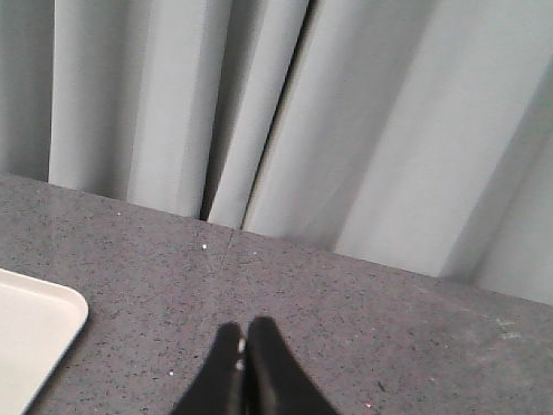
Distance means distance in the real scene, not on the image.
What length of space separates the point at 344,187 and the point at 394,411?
26.9 cm

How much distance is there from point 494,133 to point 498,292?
233 mm

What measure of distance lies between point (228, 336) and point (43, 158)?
0.655 meters

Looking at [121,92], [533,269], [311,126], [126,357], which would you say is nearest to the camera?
[126,357]

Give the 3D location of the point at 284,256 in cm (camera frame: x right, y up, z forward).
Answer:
(0.9, -5.5, 61.8)

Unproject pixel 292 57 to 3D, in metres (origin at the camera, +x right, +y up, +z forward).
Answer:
(0.015, 0.149, 0.552)

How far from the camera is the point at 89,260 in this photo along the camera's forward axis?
1.777 ft

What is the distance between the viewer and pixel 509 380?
0.530 meters

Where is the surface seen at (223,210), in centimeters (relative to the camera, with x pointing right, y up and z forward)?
(-6.2, -0.4, 64.1)

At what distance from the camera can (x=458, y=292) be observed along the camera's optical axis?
0.635 m

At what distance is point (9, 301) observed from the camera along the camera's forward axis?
466 millimetres

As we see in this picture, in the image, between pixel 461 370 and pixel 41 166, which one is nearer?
pixel 461 370

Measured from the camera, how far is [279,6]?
0.518 meters

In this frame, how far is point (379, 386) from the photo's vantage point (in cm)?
48.6

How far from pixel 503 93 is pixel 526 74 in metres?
0.026

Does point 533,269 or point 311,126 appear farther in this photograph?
point 533,269

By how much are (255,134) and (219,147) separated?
0.055 m

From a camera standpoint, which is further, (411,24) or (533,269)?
(533,269)

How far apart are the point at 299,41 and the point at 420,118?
0.154 meters

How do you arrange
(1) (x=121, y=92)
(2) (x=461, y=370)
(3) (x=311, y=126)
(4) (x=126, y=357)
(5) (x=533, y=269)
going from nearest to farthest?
(4) (x=126, y=357) → (2) (x=461, y=370) → (3) (x=311, y=126) → (1) (x=121, y=92) → (5) (x=533, y=269)

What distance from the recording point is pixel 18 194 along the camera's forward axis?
24.01 inches

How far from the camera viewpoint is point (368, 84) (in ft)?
1.904

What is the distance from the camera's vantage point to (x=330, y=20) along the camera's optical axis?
0.524 metres
